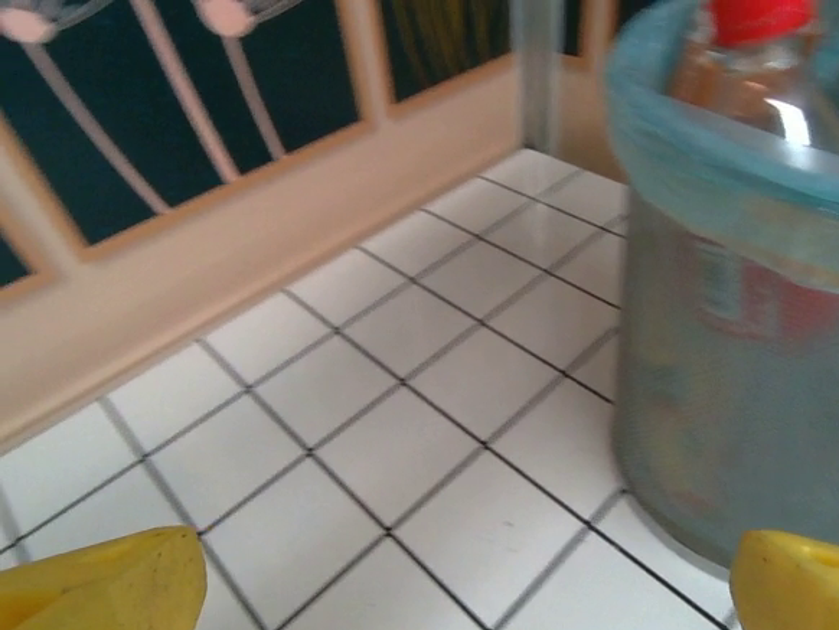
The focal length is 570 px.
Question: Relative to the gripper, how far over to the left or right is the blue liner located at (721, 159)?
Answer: Right by 8.1 cm

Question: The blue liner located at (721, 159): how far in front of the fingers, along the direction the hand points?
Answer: 11.8 cm

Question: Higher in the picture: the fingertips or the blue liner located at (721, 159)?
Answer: The blue liner located at (721, 159)

